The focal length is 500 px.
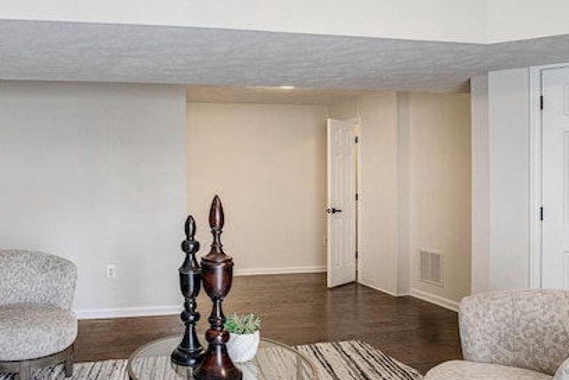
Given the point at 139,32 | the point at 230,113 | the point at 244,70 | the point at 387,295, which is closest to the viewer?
the point at 139,32

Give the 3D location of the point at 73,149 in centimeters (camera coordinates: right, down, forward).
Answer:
(-198, -38, 452)

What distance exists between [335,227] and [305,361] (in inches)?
160

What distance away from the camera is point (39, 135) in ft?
14.6

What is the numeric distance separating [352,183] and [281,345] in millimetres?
4247

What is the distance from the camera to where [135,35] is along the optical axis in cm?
252

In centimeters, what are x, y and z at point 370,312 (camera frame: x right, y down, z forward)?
(84, 121, 498)

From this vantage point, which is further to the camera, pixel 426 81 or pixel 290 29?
pixel 426 81

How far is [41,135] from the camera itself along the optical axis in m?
4.44

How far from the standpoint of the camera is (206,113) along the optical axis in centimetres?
687

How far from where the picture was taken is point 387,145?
591 centimetres

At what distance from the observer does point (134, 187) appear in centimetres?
467

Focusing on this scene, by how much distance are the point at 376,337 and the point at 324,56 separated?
7.69 feet

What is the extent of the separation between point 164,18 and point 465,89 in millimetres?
2640

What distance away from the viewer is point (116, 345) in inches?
148

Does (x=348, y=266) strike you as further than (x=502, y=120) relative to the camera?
Yes

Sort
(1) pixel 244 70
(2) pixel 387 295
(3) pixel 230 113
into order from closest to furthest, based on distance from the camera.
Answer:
(1) pixel 244 70
(2) pixel 387 295
(3) pixel 230 113

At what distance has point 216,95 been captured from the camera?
245 inches

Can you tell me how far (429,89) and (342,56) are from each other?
4.54 feet

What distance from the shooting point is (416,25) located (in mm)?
2799

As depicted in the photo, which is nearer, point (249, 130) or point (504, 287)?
point (504, 287)

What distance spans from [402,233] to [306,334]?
2.06 metres

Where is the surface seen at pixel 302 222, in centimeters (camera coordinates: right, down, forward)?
(24, 47, 722)
